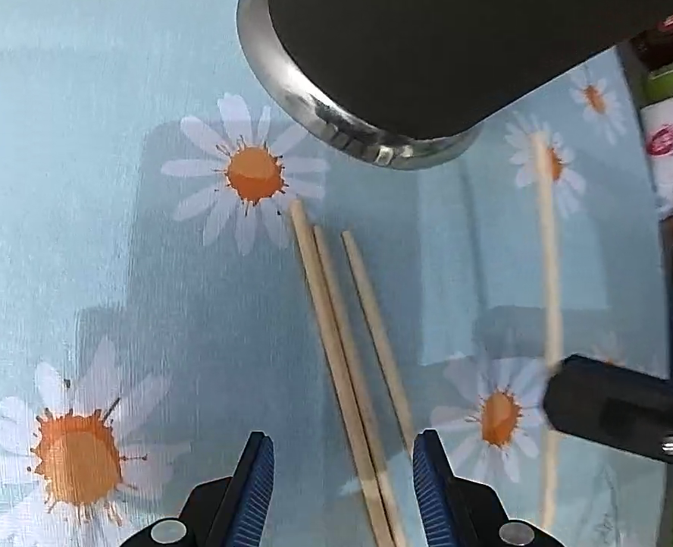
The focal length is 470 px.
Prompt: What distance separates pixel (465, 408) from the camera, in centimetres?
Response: approx. 17.1cm

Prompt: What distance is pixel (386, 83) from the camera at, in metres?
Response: approx. 0.143m

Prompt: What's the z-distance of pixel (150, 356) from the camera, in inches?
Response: approx. 5.0in

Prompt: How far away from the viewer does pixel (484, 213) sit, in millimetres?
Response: approx. 194mm

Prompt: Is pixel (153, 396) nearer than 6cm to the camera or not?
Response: no

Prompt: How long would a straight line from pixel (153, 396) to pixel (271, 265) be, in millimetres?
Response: approx. 55mm

